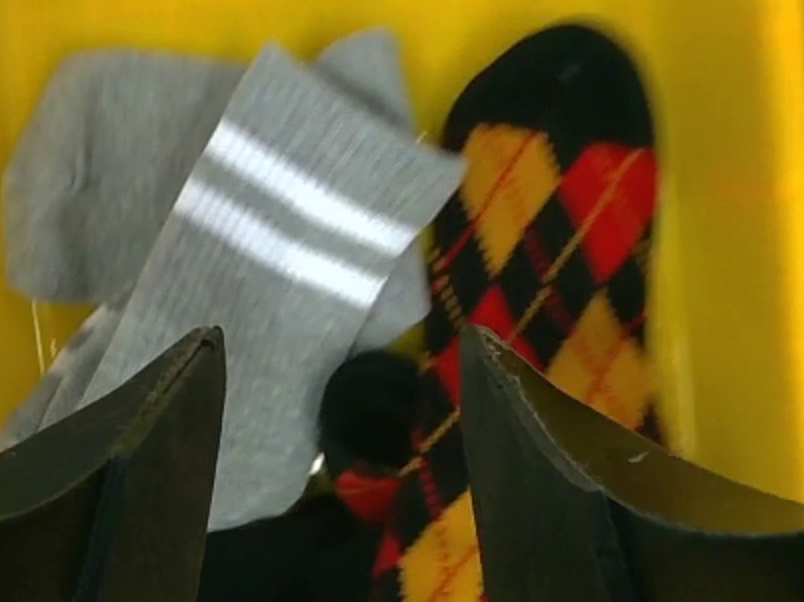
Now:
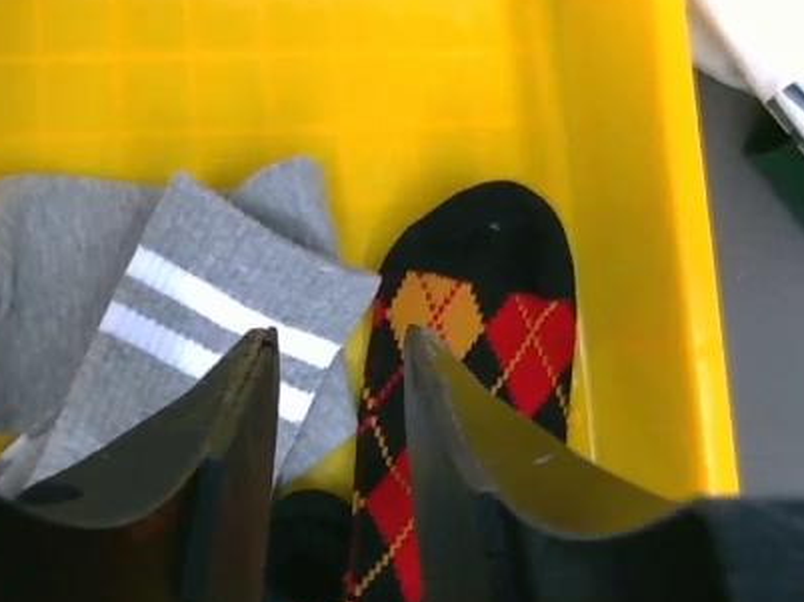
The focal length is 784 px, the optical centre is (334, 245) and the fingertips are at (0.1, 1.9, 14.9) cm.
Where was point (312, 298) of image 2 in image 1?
[402, 184]
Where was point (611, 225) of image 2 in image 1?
[699, 58]
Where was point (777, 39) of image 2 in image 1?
out of view
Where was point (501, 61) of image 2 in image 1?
out of view
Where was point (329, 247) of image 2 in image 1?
[406, 117]
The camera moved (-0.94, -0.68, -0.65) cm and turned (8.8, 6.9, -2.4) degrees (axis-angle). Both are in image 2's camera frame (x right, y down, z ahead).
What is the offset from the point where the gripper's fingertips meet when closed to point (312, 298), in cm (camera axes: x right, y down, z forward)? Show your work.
In image 1: (402, 184)
Lens distortion: small
Corrected for the turn = (402, 184) rotated by (-8.8, -6.9, 2.4) degrees = (307, 306)
Parallax in y = 306 - 298 = 8 px, too small to triangulate
Depth ≈ 25.1 cm
Right of the camera = (x - centre x) * depth / focal length = (312 - 334) * 25.1 / 784 = -0.7 cm
Down from the camera = (y - centre y) * depth / focal length = (298 - 245) * 25.1 / 784 = 1.7 cm
Offset = (right, down, depth) - fingertips = (-0.7, 1.7, 25.1) - (0.1, 1.9, 14.9) = (-0.8, -0.2, 10.2) cm
If I closed now, would that point be between the fingertips? no
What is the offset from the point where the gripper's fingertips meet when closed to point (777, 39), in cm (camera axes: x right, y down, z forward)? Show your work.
In image 1: out of view, so can't triangulate
Depth ≈ 25.3 cm
Right of the camera ≈ 14.5 cm
Down from the camera ≈ -6.7 cm
Offset = (right, down, depth) - fingertips = (14.5, -6.7, 25.3) - (0.1, 1.9, 14.9) = (14.4, -8.6, 10.4) cm
If I closed now, would that point be between the fingertips? no
